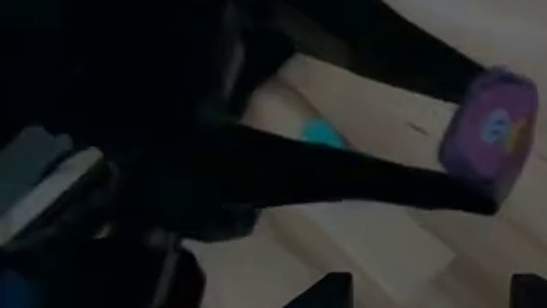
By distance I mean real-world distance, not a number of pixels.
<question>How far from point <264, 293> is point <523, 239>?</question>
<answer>Approximately 6.6 inches.</answer>
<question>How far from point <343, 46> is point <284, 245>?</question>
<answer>Approximately 10.4 inches.</answer>
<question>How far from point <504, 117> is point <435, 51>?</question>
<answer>Approximately 1.5 inches.</answer>
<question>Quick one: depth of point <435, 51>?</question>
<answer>Approximately 6.2 inches.</answer>
